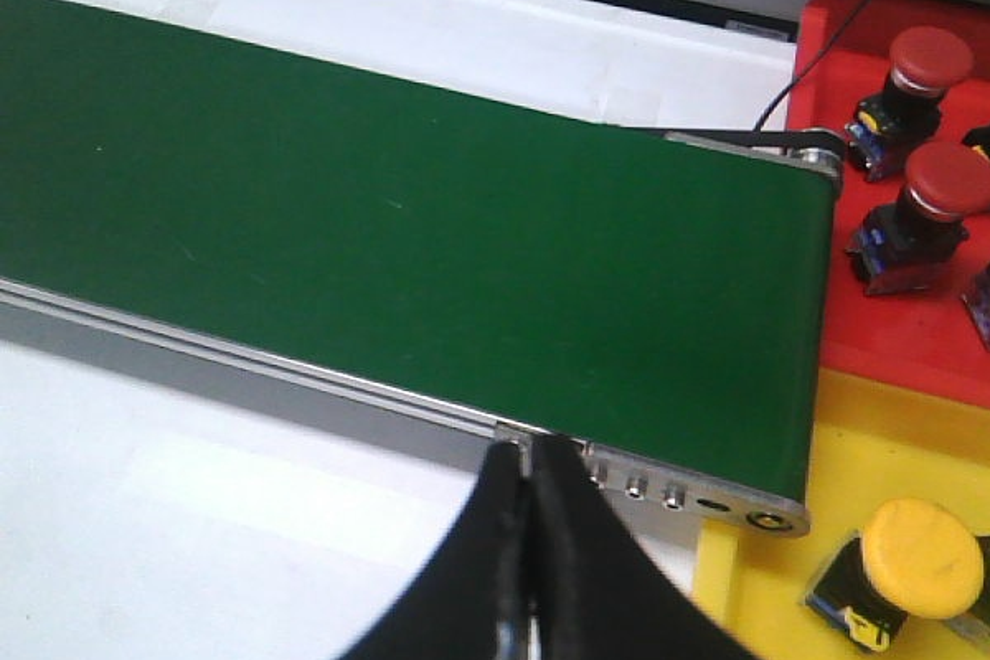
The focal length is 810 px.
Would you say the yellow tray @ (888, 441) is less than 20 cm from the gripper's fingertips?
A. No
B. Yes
A
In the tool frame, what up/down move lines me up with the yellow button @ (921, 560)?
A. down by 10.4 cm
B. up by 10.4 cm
A
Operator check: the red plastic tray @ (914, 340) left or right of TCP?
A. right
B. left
A
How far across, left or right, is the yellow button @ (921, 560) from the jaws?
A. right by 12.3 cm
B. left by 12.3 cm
A
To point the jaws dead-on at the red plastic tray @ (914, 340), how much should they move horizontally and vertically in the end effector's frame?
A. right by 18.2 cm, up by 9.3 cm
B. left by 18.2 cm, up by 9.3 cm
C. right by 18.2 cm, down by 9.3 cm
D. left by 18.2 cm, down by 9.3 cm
C
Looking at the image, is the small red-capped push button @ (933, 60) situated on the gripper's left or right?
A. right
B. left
A
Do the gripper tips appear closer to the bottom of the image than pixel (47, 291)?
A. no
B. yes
B
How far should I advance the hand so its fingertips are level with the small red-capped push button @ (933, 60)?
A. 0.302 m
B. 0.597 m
A
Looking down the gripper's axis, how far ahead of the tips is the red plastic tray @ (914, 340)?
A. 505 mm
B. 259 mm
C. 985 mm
B
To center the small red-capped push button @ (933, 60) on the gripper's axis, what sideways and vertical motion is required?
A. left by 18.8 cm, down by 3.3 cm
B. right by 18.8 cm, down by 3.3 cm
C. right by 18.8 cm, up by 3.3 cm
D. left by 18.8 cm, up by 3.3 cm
C
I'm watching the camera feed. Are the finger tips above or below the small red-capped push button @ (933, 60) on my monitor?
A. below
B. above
A
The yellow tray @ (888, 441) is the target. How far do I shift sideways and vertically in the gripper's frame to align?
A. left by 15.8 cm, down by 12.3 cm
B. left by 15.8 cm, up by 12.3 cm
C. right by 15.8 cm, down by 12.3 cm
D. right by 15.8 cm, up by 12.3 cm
C
